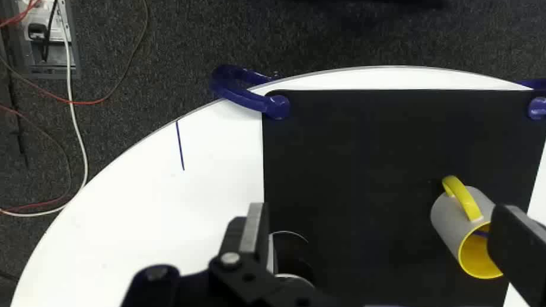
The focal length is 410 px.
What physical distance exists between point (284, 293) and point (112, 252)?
21.67 inches

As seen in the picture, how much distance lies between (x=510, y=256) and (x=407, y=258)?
1.525 feet

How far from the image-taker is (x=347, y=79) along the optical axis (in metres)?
0.49

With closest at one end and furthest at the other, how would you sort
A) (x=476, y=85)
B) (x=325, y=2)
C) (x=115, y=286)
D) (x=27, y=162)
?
(x=476, y=85), (x=115, y=286), (x=325, y=2), (x=27, y=162)

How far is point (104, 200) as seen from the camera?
554mm

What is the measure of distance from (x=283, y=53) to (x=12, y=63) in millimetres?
787

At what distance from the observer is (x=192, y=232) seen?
1.867 feet

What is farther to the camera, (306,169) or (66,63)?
(66,63)

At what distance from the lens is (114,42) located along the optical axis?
121.2 cm

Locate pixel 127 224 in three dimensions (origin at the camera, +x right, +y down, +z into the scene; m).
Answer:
(-0.199, 0.098, 0.567)

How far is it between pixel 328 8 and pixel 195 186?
810 millimetres

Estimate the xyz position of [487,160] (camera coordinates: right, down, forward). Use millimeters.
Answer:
(284, 10, 523)

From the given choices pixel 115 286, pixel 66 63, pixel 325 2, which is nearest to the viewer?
pixel 115 286

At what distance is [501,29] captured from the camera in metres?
1.17

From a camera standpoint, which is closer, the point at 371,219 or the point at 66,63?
the point at 371,219

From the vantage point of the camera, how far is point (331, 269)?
1.919 feet

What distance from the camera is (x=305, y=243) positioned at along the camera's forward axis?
22.06 inches

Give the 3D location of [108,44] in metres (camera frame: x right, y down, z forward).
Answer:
(-0.473, -0.314, 1.214)

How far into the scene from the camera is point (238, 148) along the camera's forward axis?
52.4cm

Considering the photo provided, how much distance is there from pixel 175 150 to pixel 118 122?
2.767ft

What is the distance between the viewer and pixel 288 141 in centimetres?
51.8

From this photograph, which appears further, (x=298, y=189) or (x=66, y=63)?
(x=66, y=63)

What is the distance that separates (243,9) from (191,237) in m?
0.80
